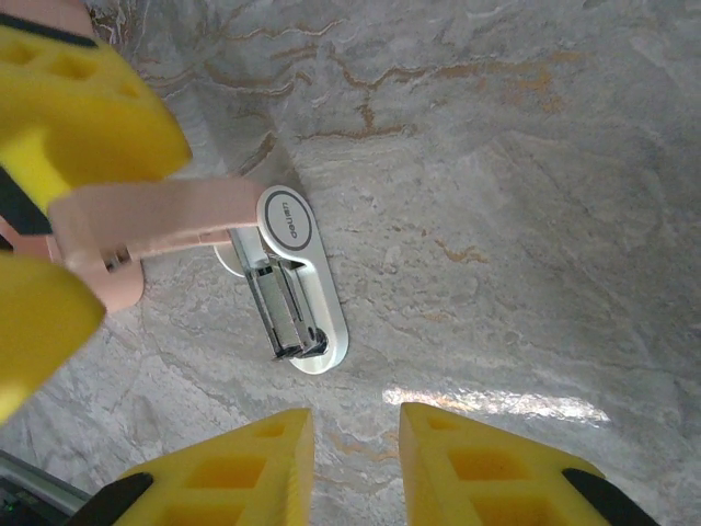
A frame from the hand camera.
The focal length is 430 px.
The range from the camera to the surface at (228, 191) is 131 mm.
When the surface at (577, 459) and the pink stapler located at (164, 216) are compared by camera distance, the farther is the pink stapler located at (164, 216).
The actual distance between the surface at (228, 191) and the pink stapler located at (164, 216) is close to 25 mm.
